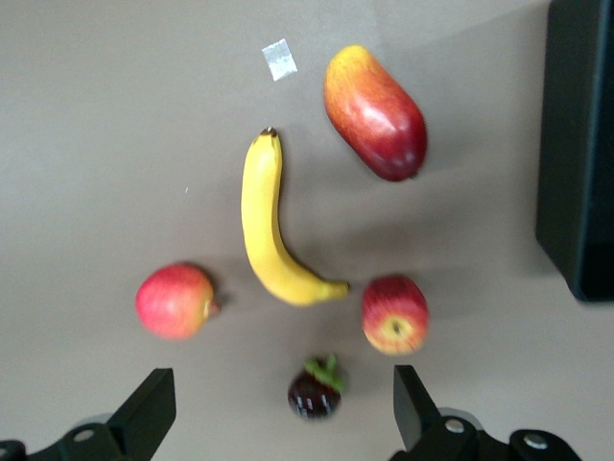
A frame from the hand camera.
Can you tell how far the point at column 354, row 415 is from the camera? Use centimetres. About 47.7 cm.
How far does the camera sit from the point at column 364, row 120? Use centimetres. About 30.0 cm from the camera.
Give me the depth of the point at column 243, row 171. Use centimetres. Roughly 38.1 cm.
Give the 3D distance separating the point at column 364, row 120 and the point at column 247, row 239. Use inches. About 6.2 in, straight-line.
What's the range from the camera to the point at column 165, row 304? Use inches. Estimated at 14.5 in.
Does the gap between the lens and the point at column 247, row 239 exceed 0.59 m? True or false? false
